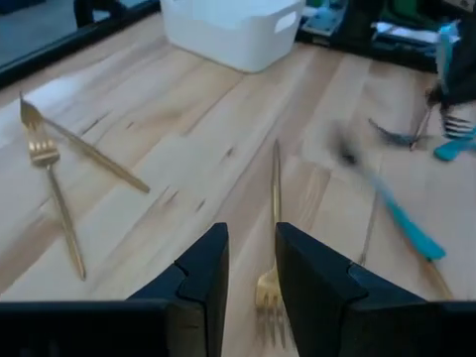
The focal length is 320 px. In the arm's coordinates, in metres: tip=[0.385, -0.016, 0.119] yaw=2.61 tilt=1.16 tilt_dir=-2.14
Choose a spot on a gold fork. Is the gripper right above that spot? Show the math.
Gold fork: at (42, 145)
Spot straight below the gripper: below the image
Gap right in the image ~ -0.186 m
Gap up in the image ~ 0.198 m
Image right, in the arm's axes = (cos(yaw), sin(yaw)) = (cos(2.61), sin(2.61)) = (-0.862, 0.507)
Image up, in the arm's axes = (-sin(yaw), cos(yaw)) = (-0.507, -0.862)
Move = gap right * image right + gap up * image up = -0.186 * (-0.862, 0.507) + 0.198 * (-0.507, -0.862) = (0.060, -0.265) m
New position = tip + move = (0.385, -0.016) + (0.060, -0.265) = (0.445, -0.281) m
Distance to move = sqrt(0.060**2 + (-0.265)**2) = 0.272 m
Lined up (within 0.02 m)? 0.272 >= 0.02, so no
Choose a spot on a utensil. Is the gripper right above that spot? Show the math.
Utensil: at (87, 149)
Spot straight below the gripper: below the image
Gap right in the image ~ -0.138 m
Gap up in the image ~ 0.194 m
Image right, in the arm's axes = (cos(yaw), sin(yaw)) = (cos(2.61), sin(2.61)) = (-0.862, 0.507)
Image up, in the arm's axes = (-sin(yaw), cos(yaw)) = (-0.507, -0.862)
Move = gap right * image right + gap up * image up = -0.138 * (-0.862, 0.507) + 0.194 * (-0.507, -0.862) = (0.021, -0.237) m
New position = tip + move = (0.385, -0.016) + (0.021, -0.237) = (0.406, -0.253) m
Distance to move = sqrt(0.021**2 + (-0.237)**2) = 0.238 m
Lined up (within 0.02 m)? 0.238 >= 0.02, so no
